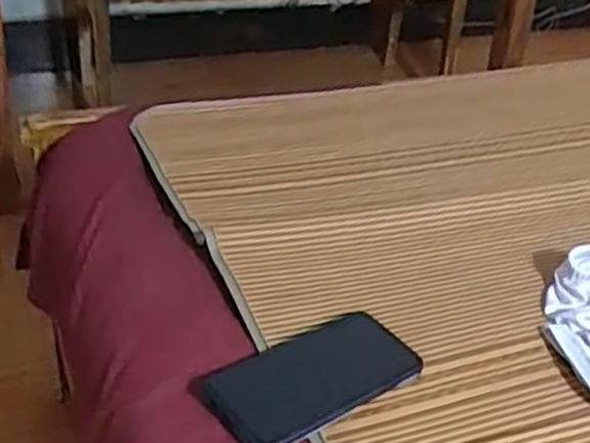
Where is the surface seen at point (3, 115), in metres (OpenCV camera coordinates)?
(-0.535, -0.195, 1.537)

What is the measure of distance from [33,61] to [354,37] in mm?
931

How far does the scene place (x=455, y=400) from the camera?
2.037 ft

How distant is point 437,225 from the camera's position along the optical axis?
82.9 cm

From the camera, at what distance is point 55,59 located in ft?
7.48

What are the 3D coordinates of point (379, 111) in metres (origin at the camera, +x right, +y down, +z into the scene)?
(0.105, -0.138, 1.037)

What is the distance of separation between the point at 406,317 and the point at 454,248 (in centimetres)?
12.9

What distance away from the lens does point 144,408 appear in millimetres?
631

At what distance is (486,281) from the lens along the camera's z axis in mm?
755

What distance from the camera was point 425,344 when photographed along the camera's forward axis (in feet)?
2.20

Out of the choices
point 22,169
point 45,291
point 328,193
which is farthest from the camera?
point 22,169

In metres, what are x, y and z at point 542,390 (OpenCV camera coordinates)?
(0.191, 0.130, 0.631)

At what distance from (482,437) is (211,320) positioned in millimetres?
236

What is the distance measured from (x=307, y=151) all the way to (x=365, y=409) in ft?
1.27

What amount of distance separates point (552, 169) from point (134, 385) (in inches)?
21.68

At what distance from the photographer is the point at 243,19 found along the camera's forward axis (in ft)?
8.32

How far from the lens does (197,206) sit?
818 millimetres

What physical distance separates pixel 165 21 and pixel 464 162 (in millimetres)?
1547

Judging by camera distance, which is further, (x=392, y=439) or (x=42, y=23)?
(x=42, y=23)

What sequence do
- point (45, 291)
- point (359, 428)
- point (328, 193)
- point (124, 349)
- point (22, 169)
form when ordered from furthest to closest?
point (22, 169), point (45, 291), point (328, 193), point (124, 349), point (359, 428)

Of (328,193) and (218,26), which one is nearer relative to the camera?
(328,193)

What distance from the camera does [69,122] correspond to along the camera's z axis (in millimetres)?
997
